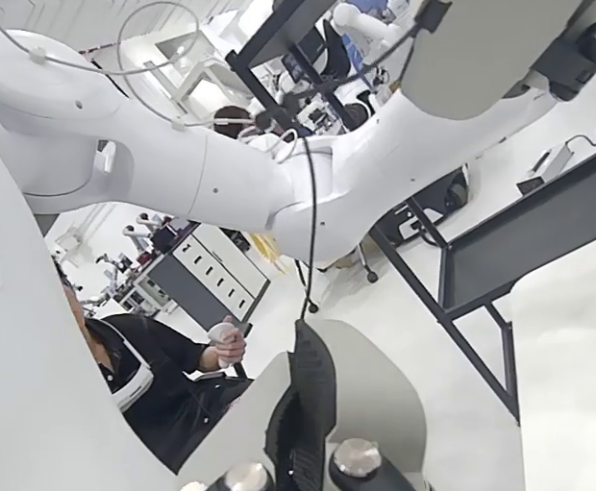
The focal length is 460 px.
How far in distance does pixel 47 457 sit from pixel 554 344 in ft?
1.47

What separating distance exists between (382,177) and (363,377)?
0.38 meters

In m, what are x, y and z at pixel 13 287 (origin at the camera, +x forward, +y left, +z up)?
(0.280, 0.167, -0.024)

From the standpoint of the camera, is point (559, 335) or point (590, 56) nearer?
point (590, 56)

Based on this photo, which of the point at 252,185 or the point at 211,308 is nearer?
the point at 252,185

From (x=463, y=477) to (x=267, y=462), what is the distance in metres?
1.22

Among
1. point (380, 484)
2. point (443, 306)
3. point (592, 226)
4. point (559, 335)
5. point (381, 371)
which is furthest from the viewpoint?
point (443, 306)

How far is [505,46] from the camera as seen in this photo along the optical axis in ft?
0.51

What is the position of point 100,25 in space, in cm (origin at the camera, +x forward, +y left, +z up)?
(455.0, 179.3, 199.6)

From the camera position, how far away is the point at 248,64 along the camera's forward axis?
0.89m

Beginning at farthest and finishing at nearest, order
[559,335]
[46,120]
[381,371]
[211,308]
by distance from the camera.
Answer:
1. [211,308]
2. [559,335]
3. [46,120]
4. [381,371]

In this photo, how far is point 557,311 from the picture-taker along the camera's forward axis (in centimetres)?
48.0

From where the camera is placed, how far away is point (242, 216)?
19.77 inches

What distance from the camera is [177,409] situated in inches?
43.95

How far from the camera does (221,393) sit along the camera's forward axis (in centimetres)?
113.2

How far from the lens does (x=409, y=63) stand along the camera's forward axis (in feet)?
0.53

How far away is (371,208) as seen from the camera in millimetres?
480

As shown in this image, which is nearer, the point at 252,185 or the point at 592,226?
the point at 252,185

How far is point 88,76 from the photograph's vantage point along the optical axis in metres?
0.42

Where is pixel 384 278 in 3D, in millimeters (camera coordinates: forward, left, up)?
(2196, -398, -144)

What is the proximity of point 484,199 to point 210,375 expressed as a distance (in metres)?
1.35

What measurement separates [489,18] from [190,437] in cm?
110.3

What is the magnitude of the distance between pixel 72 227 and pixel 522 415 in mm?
4197
